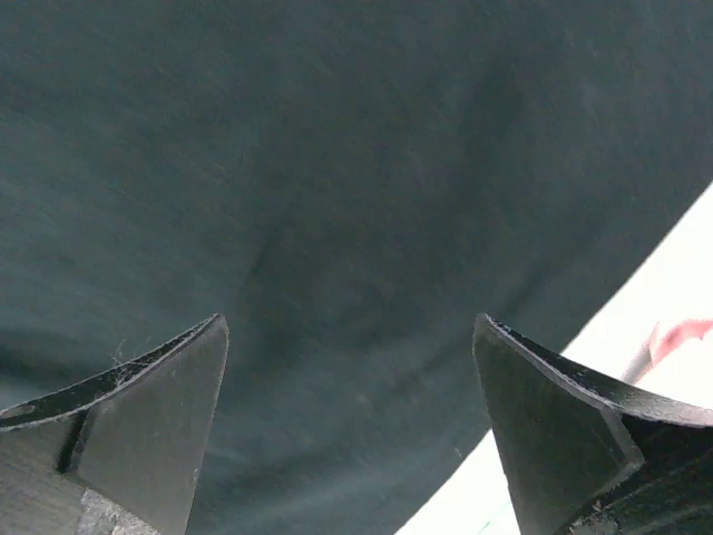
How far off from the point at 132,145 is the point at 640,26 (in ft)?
0.592

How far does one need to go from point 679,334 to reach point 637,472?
0.512ft

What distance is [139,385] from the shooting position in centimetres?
9.0

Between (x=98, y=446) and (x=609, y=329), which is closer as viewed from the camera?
(x=98, y=446)

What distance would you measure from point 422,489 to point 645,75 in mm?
203

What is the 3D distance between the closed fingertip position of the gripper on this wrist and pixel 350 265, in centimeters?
2.8

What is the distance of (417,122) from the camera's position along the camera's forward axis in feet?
0.500

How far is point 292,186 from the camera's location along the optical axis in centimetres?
15.3

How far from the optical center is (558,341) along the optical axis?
0.197m

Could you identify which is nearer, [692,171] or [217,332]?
[217,332]

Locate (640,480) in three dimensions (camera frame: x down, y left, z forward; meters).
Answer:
(0.031, -0.042, 0.063)

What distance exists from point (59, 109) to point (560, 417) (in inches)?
6.32

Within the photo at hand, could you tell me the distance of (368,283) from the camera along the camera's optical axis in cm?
17.1

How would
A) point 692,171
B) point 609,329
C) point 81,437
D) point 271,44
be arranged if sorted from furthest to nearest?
point 609,329 > point 692,171 > point 271,44 > point 81,437

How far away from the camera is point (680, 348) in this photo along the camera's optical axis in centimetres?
18.1

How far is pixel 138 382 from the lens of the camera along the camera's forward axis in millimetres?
91

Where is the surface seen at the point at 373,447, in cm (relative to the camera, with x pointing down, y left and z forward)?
(8.2, -0.9, 19.9)

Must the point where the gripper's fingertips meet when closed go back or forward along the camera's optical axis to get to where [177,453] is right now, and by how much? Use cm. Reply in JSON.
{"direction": "back", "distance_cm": 4.1}

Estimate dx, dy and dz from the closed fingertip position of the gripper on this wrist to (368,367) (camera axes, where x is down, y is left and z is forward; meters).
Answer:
(0.021, -0.008, 0.035)

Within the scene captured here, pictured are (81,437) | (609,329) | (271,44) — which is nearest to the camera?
(81,437)

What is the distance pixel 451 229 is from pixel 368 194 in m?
0.036

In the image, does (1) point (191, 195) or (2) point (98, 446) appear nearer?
(2) point (98, 446)

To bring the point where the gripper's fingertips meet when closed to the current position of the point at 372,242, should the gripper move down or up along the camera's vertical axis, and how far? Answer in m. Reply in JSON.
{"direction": "up", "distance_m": 0.031}

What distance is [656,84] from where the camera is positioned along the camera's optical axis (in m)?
0.162

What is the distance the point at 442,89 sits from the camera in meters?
0.150

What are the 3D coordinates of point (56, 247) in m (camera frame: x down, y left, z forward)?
(-0.007, 0.101, 0.146)

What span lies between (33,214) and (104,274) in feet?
0.093
